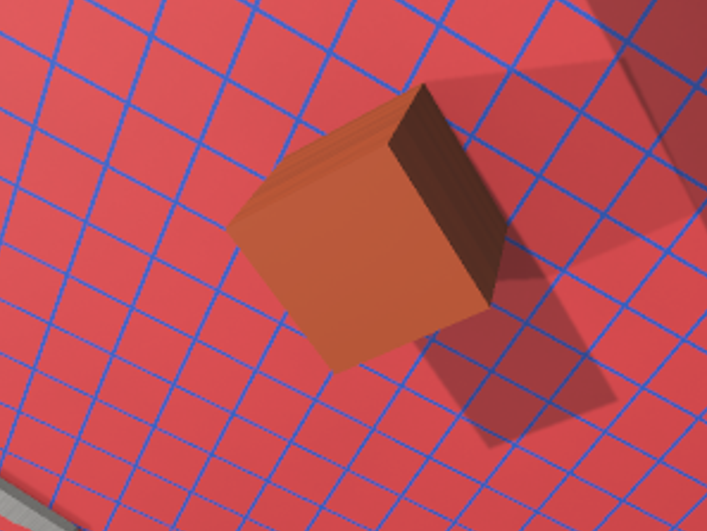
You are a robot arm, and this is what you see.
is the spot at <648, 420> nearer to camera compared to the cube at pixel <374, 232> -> no
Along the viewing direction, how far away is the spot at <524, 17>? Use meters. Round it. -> 0.15
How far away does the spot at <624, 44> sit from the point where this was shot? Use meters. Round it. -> 0.14
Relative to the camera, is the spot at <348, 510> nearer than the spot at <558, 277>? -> no
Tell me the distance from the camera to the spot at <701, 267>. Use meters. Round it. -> 0.16
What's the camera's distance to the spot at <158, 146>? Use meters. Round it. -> 0.17
